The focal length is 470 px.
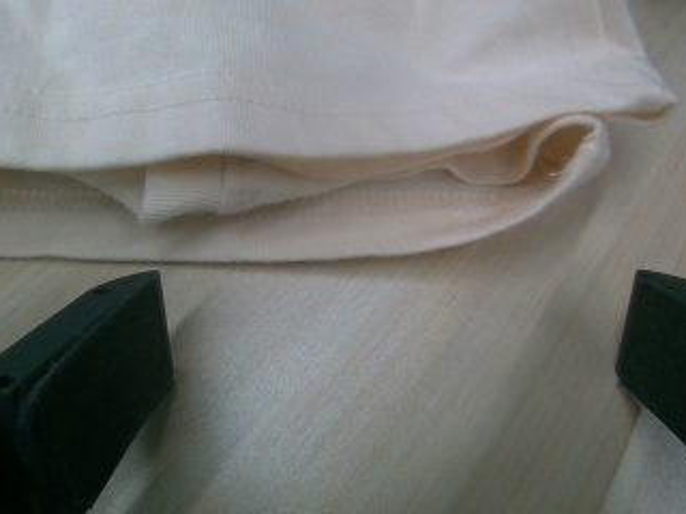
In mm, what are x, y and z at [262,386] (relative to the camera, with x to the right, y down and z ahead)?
(-16, 27, 96)

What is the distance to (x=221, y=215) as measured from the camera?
11.3cm

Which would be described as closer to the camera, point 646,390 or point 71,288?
point 646,390

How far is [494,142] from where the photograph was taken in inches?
3.89

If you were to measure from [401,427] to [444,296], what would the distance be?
0.030m

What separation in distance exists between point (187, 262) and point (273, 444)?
4.6cm

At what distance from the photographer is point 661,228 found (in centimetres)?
11.1

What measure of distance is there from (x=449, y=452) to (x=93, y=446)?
0.062 m

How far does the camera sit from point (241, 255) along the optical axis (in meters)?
0.109

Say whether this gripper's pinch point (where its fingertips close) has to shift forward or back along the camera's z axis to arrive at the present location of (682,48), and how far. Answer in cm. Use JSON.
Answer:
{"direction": "forward", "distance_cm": 2.7}

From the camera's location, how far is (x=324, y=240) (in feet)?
0.364

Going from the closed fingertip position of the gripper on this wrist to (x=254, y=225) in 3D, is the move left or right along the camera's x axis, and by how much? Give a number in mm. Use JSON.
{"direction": "left", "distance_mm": 32}

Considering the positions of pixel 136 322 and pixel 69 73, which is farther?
pixel 69 73

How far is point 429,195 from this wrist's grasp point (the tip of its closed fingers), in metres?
0.025

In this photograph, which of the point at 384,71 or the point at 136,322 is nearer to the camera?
the point at 136,322

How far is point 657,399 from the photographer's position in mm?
76

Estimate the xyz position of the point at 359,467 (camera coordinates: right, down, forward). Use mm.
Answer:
(3, 40, 89)

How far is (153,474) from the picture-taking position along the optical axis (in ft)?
0.290

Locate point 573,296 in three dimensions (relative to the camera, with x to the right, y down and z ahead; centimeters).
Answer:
(5.2, 0.9, 10.3)

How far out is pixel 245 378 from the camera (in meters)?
0.096

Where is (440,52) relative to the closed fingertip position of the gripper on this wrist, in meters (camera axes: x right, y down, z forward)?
(0.014, -0.059, 0.004)

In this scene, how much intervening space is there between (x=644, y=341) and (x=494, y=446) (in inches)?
1.32

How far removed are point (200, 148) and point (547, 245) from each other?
81 mm

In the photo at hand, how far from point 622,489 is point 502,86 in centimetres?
8.8

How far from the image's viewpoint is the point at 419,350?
0.099 meters
